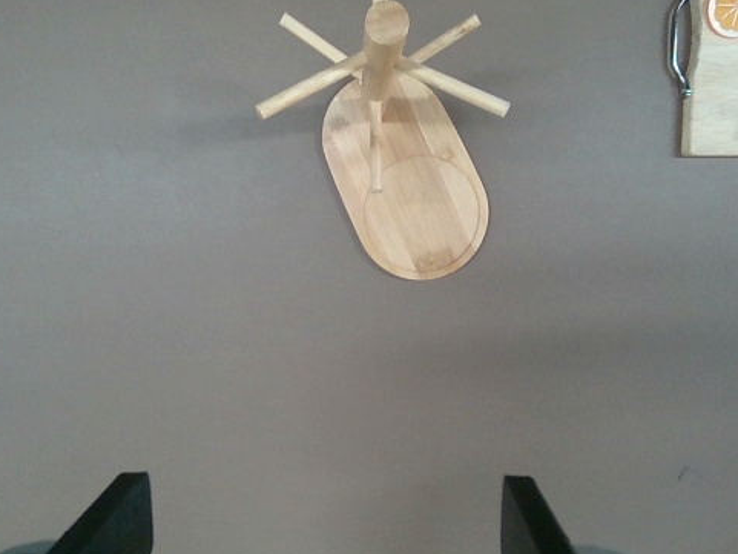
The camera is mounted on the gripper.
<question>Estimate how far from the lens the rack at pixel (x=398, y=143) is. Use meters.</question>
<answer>Approx. 0.607 m.</answer>
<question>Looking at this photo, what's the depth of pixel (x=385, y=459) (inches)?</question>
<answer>Approx. 25.8 in.</answer>
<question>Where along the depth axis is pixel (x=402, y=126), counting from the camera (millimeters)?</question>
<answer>Approx. 605 mm.</answer>
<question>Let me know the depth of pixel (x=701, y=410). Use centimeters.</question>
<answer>Approx. 65.9 cm.</answer>
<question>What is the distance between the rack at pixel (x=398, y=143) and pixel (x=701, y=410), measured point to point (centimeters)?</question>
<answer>Approx. 44.7 cm.</answer>
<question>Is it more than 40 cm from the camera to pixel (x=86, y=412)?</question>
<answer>Yes.</answer>
